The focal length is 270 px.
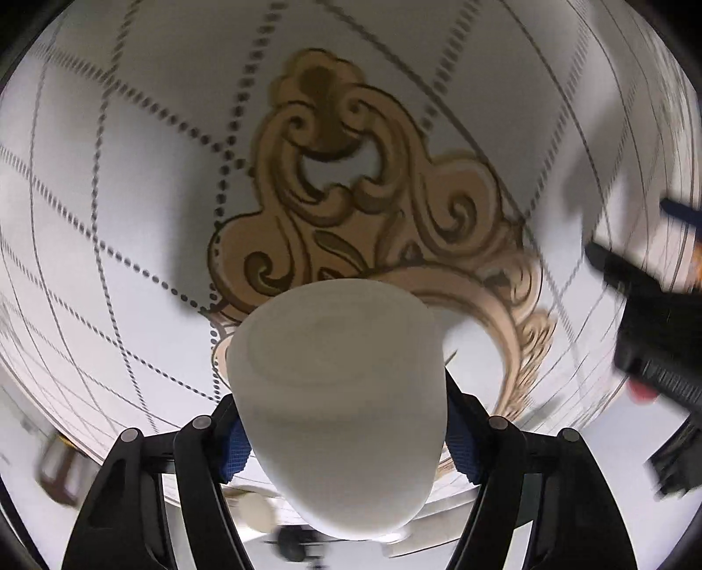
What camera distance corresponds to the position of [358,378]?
0.251ft

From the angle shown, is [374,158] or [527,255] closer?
[374,158]

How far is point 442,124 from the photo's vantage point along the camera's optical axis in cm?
6.6

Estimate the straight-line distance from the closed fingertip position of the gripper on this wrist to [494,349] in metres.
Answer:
0.083

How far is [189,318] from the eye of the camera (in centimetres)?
9.6

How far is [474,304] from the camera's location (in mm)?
113

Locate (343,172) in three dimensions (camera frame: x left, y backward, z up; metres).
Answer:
(0.002, -0.074, 0.037)

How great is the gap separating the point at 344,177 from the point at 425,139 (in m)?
0.028

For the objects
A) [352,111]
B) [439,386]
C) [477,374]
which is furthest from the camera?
[477,374]

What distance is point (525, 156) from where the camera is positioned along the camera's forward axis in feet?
0.238

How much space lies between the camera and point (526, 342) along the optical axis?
141 mm

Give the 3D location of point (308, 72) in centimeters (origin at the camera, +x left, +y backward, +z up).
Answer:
(1.1, -5.3, 6.0)

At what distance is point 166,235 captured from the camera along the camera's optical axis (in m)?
0.074

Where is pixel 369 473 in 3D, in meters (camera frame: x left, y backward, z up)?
(-0.006, -0.073, -0.056)

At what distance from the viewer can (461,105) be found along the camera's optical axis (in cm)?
6.2

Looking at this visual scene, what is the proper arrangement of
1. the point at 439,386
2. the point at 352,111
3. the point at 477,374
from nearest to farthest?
1. the point at 352,111
2. the point at 439,386
3. the point at 477,374

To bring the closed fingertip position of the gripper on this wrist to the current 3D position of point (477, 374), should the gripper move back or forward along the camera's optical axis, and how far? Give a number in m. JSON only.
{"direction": "forward", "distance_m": 0.021}

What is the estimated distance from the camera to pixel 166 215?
7.0 centimetres

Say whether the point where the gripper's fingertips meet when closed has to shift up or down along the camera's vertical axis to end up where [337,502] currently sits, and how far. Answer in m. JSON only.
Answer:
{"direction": "down", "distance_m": 0.033}

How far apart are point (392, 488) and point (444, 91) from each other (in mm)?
128

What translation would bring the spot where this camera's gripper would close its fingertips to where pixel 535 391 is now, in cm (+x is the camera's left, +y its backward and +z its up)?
(-17.0, -6.4, -5.1)

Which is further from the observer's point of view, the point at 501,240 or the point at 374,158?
the point at 501,240

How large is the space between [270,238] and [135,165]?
2.12 inches

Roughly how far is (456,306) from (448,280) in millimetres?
16

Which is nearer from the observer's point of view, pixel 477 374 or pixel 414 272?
pixel 414 272

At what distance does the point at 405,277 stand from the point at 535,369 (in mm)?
155

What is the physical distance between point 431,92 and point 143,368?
0.572 ft
